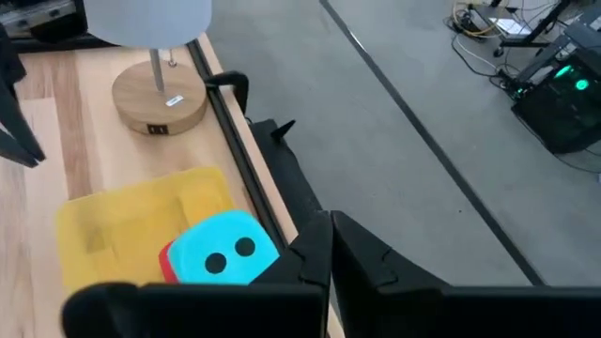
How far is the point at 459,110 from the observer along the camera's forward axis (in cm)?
212.9

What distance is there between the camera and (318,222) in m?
0.093

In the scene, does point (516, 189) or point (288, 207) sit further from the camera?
point (516, 189)

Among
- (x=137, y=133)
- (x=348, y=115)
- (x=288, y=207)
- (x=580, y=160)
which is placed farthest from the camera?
(x=580, y=160)

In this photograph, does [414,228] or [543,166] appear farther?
[543,166]

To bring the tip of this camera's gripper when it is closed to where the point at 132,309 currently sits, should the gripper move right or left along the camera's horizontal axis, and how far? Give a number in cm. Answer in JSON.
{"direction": "left", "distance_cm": 3.0}

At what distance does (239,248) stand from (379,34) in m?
2.497

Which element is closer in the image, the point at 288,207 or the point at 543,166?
the point at 288,207

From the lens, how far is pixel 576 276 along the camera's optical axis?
162.6 cm

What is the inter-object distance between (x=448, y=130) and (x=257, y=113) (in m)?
1.242

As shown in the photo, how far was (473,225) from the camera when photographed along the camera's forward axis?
1632mm

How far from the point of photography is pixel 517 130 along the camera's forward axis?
2.176 meters

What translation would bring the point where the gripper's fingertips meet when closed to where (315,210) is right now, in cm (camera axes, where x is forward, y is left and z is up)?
(75.2, -2.6, -9.7)

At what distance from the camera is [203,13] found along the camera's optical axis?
361 mm

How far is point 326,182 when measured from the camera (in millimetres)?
1541

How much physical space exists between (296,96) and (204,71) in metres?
1.287

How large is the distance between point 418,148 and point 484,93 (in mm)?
964

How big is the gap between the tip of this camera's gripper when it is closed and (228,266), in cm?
16.9

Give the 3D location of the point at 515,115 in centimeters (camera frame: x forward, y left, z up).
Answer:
(227.2, -159.7, 41.0)

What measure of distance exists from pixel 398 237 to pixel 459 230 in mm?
374

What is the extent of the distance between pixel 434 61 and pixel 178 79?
7.720 feet

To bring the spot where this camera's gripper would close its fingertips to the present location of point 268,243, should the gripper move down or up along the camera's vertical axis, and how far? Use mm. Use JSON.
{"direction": "down", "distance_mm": 47}

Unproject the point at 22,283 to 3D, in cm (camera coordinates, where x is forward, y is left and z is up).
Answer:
(34.1, 31.5, -12.7)

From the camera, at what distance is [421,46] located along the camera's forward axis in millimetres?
2441

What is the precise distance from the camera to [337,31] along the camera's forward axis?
7.421 feet

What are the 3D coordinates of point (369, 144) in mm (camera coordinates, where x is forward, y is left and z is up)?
(1748, -385, 146)

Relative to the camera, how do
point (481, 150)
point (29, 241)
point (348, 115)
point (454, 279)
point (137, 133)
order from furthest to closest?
point (481, 150), point (348, 115), point (454, 279), point (137, 133), point (29, 241)
